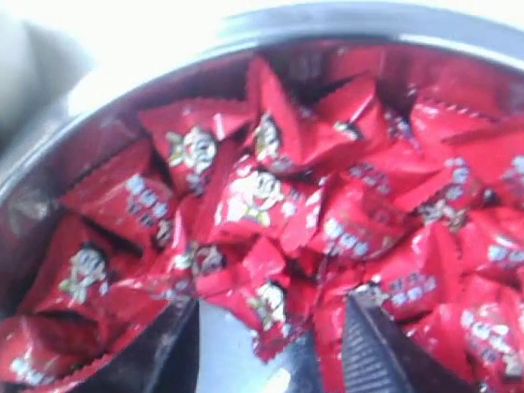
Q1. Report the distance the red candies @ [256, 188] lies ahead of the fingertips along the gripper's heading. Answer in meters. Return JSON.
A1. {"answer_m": 0.020}

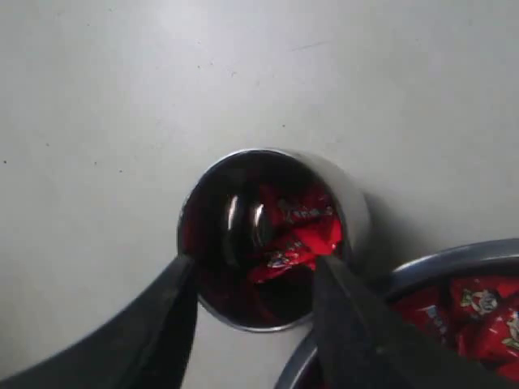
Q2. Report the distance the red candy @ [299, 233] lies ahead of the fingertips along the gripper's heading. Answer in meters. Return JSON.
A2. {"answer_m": 0.064}

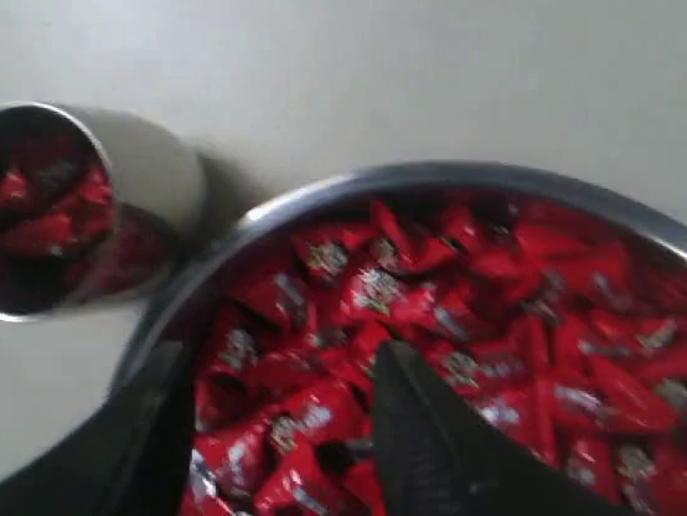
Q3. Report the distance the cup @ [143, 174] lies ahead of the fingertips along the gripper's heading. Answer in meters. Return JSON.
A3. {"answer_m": 0.075}

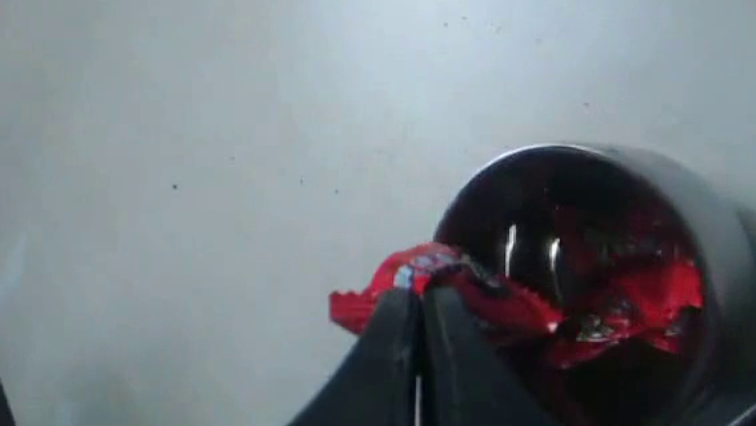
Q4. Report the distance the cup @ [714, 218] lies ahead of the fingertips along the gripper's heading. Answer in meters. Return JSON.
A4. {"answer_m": 0.038}

